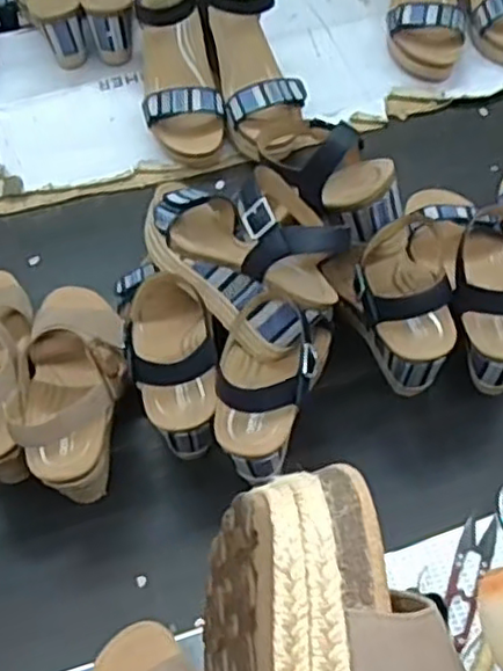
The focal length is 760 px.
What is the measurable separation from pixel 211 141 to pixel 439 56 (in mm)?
317

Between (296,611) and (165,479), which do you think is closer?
(296,611)

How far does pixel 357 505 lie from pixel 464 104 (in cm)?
87.4

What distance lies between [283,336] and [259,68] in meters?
0.42

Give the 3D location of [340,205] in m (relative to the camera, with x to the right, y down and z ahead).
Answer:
(0.076, -0.111, 0.660)

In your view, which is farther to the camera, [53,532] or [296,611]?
[53,532]

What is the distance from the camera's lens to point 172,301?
2.541 feet

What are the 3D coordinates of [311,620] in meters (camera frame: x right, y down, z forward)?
(0.015, 0.071, 0.185)

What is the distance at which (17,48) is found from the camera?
103.3 cm

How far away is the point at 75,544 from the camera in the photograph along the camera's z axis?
716mm

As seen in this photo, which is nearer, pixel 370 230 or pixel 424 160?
pixel 370 230

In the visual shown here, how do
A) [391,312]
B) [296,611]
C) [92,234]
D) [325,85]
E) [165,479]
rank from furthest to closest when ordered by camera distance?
[325,85] → [92,234] → [165,479] → [391,312] → [296,611]

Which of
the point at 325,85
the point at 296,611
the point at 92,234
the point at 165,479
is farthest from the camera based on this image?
the point at 325,85

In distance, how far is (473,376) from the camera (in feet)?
2.31

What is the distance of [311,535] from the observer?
0.19 metres

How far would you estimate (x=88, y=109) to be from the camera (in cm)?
98.3

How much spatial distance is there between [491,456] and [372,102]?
0.50 meters

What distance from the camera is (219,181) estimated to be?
35.79 inches

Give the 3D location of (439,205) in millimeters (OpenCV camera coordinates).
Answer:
(189, -130, 772)

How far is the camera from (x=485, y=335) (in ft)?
2.15

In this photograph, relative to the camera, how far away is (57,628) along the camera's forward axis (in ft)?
2.26

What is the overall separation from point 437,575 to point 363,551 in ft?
1.42

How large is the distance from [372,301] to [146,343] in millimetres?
214
